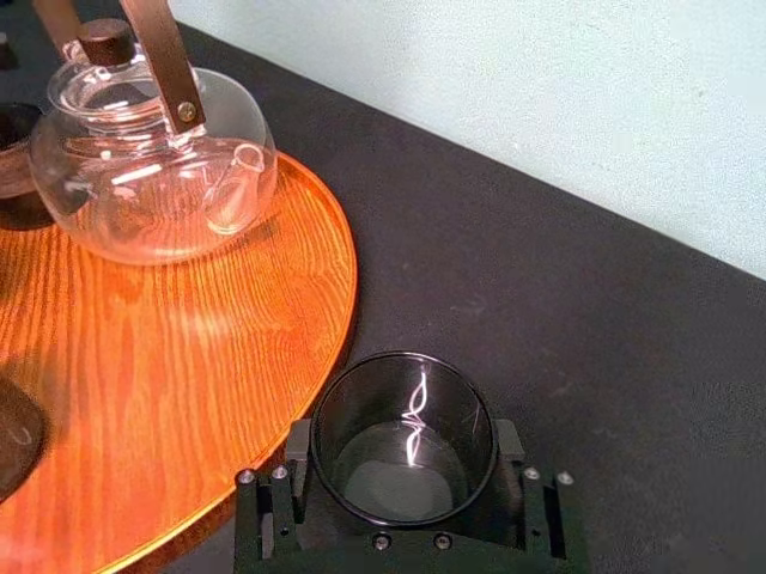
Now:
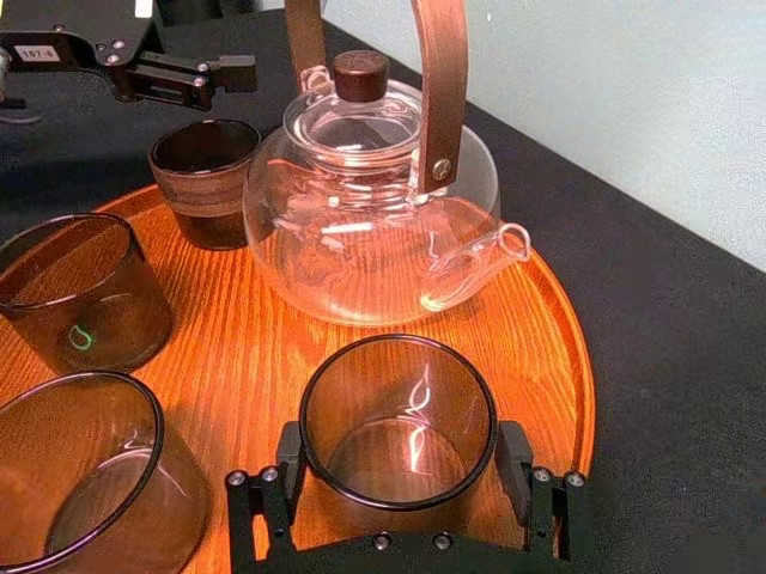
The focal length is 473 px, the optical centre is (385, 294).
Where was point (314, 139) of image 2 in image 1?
[81, 104]
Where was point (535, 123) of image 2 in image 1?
[324, 72]
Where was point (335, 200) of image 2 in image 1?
[107, 153]
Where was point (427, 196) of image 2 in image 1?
[188, 137]
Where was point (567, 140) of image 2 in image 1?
[351, 82]
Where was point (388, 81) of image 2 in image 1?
[134, 44]
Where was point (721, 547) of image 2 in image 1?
[451, 353]
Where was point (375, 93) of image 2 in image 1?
[124, 56]
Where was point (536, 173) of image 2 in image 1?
[327, 115]
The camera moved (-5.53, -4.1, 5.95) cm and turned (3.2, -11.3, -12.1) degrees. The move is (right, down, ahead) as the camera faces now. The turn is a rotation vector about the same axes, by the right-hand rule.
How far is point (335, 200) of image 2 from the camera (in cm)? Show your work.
Same point in image 1: (107, 153)
Lens distortion: small
With the camera's turn undone = (107, 153) rotated by (-3.2, 11.3, 12.1) degrees = (252, 151)
Disparity in x = 252 - 335 = -83 px
Pixels from centre = 252 - 385 = -133 px
Depth = (focal length * move right - pixels from centre * move ahead) / disparity = (473 * (-5.53) - (-133) * 5.95) / (-83) = (-2615.69 - (-791.35)) / (-83) = -1824.34 / (-83) = 22.0 cm
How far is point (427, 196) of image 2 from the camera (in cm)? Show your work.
Same point in image 1: (188, 137)
Lens distortion: small
With the camera's turn undone = (188, 137) rotated by (-3.2, 11.3, 12.1) degrees = (323, 147)
Disparity in x = 323 - 427 = -104 px
Pixels from centre = 323 - 385 = -62 px
Depth = (focal length * move right - pixels from centre * move ahead) / disparity = (473 * (-5.53) - (-62) * 5.95) / (-104) = (-2615.69 - (-368.9)) / (-104) = -2246.79 / (-104) = 21.6 cm
